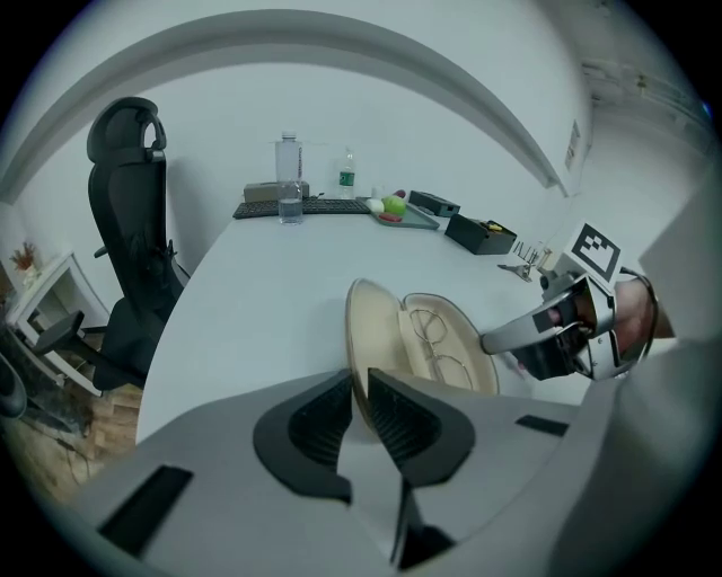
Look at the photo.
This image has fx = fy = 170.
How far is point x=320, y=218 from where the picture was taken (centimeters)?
49.2 cm
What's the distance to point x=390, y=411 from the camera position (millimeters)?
81 mm
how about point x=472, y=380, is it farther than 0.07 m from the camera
yes
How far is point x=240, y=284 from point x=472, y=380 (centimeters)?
33.2 cm
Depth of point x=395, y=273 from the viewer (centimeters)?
31.0 cm
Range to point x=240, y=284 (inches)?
9.1 in
